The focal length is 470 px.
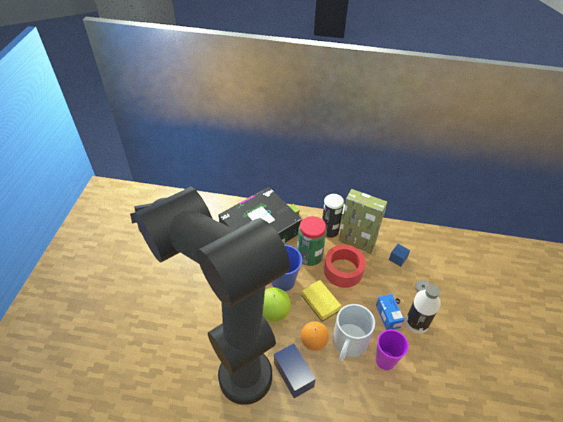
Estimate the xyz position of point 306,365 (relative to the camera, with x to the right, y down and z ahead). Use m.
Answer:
(0.055, 0.343, 1.033)

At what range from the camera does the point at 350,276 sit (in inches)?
46.84

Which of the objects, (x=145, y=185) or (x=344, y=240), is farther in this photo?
(x=145, y=185)

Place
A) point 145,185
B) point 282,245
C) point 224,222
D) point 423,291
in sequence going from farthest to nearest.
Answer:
point 145,185 > point 224,222 > point 423,291 > point 282,245

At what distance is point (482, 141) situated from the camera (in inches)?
55.37

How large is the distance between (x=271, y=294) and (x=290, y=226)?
0.227 meters

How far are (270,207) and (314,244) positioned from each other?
0.646ft

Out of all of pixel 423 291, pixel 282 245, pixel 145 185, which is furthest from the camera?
pixel 145 185

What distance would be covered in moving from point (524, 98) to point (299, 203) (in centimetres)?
82.1

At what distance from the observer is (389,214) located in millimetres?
1718

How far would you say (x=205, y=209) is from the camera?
74.9 centimetres

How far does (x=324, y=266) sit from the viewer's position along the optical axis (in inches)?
48.61

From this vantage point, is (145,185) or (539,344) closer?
(539,344)

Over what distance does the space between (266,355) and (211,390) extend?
147 millimetres

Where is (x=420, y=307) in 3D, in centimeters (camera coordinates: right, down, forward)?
(31.8, 22.0, 106.6)

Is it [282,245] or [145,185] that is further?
[145,185]

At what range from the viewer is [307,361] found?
109.0cm

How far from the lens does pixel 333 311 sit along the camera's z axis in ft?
3.776

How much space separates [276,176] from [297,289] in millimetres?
567

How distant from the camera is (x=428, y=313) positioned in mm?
1066

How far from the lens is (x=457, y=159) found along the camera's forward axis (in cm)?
147.5

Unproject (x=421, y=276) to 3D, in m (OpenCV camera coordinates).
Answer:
(0.375, 0.177, 1.250)

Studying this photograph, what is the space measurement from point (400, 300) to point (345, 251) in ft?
0.618
